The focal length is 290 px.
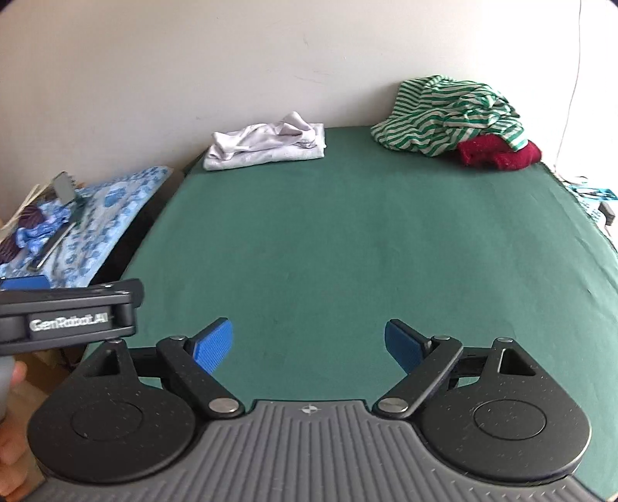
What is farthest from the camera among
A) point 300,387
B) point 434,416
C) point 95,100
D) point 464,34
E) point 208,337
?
point 95,100

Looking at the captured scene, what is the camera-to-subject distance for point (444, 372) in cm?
7.1

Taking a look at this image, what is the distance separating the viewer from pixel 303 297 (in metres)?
0.307

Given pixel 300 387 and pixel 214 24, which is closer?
pixel 300 387

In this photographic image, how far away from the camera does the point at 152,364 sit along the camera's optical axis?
0.083m

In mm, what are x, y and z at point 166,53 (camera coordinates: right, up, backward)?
(-349, 498, -505)

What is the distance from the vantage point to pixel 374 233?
0.361 metres

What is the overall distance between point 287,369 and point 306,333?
42 mm

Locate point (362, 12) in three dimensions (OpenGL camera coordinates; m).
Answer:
(0.112, 0.527, -0.444)

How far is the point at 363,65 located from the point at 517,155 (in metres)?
0.379

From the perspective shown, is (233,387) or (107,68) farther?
(107,68)

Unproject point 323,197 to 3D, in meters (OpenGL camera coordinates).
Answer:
(0.019, 0.092, -0.432)

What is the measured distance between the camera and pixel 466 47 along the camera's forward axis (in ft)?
1.502

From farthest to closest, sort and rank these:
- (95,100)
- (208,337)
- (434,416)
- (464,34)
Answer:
(95,100), (464,34), (208,337), (434,416)

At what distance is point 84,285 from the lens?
0.402 m

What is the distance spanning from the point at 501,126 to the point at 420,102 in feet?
0.582

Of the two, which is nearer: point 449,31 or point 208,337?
point 208,337

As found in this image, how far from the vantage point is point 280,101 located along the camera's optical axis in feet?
1.991

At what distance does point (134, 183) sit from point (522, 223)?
2.681 ft

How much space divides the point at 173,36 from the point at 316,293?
2.216ft

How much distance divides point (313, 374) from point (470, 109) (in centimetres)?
51.9

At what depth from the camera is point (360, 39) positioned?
490 mm

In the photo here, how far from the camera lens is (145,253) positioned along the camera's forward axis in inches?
15.74
